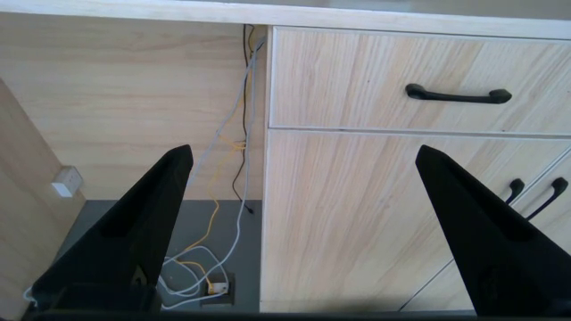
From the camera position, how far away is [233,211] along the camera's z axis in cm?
120.4

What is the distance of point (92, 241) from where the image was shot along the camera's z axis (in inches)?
3.02

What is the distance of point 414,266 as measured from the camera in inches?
25.20

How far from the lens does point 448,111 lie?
36.2cm

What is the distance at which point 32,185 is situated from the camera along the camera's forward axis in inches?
37.40

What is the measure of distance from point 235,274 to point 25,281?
2.142 ft

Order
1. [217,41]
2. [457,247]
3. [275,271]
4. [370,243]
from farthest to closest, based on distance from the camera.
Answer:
[217,41], [275,271], [370,243], [457,247]

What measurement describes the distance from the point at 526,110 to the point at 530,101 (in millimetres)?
13

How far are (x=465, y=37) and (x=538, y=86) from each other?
0.121 m

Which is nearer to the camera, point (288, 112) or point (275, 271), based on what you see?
point (288, 112)

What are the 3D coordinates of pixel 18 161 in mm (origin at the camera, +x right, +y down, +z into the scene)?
(-796, -18, 894)

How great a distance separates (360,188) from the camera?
454 millimetres

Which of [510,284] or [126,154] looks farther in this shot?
[126,154]

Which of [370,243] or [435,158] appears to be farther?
[370,243]

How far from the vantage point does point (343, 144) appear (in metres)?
0.391

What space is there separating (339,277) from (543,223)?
0.399 metres

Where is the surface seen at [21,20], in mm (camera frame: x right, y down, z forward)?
(-656, -369, 748)

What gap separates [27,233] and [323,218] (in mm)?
981

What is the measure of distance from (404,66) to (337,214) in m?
0.265

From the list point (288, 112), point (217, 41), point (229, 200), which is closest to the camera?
point (288, 112)

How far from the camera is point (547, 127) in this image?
38.5 centimetres

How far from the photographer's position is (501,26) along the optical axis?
295 mm

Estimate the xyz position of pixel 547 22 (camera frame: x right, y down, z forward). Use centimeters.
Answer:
(25.7, -14.3, 29.6)
